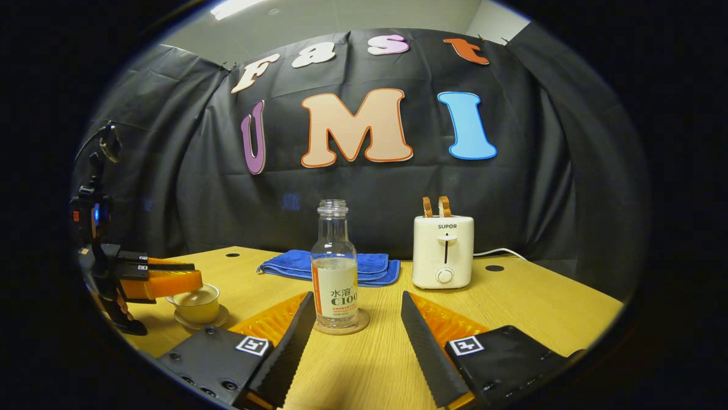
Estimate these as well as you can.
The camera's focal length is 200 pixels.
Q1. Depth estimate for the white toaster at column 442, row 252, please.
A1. around 13.1 inches

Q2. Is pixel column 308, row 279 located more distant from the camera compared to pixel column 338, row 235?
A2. yep

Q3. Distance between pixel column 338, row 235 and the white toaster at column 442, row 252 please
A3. around 8.3 inches

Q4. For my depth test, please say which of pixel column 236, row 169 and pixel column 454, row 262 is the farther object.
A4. pixel column 236, row 169

